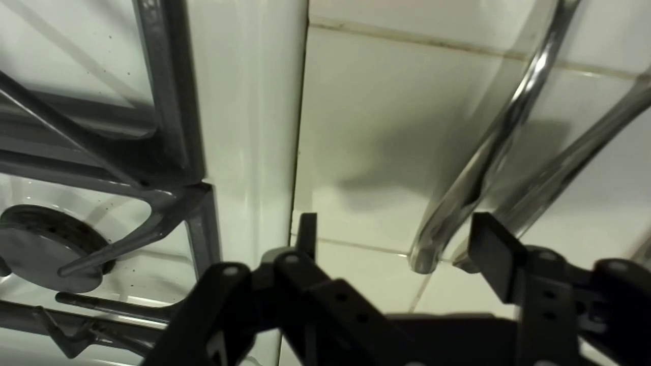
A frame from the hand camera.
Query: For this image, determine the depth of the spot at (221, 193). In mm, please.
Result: I'd estimate 203 millimeters.
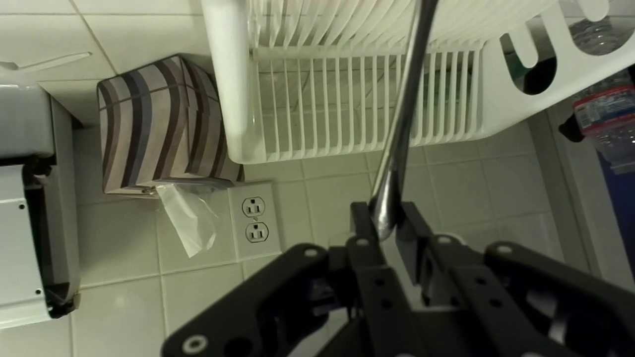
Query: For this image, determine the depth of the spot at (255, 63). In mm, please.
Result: I'd estimate 391 millimeters.
